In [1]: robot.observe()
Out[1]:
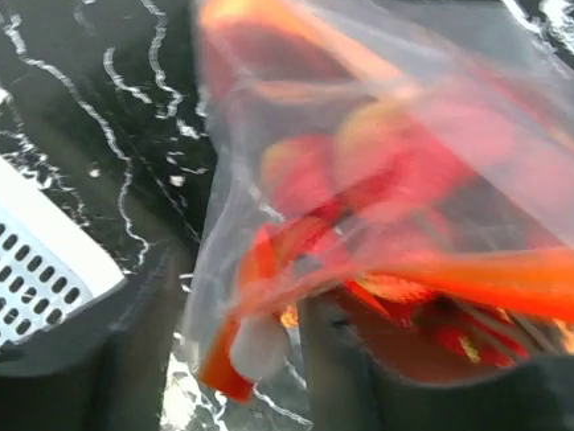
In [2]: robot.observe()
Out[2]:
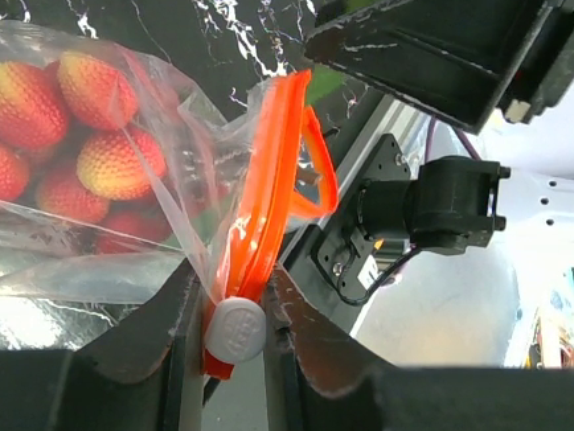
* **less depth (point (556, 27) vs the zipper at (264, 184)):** the zipper at (264, 184)
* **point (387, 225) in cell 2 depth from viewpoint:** 54.6cm
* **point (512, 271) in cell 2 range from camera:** 91.4cm
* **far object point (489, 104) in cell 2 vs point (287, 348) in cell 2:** point (489, 104) in cell 2
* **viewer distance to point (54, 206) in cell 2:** 22.6cm
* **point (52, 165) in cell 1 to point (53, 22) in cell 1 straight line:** 8.6cm
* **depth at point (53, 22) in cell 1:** 29.2cm
